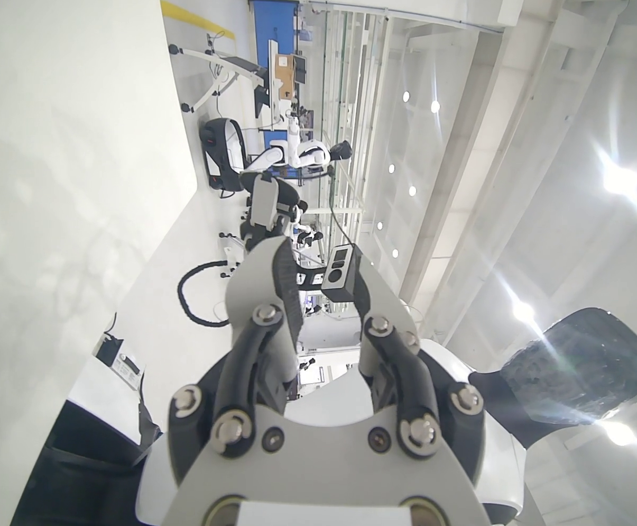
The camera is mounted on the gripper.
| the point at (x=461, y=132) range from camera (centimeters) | 421.7 |
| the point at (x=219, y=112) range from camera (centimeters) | 299.4 |
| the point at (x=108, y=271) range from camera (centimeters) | 34.8 |
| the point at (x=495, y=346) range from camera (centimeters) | 402.8 |
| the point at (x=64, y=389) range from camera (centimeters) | 26.7 |
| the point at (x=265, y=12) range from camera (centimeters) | 440.5 |
